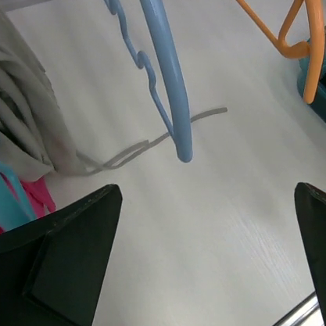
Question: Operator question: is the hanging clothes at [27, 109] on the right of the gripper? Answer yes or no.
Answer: No

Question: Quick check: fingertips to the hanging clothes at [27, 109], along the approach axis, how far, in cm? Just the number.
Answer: 11.2

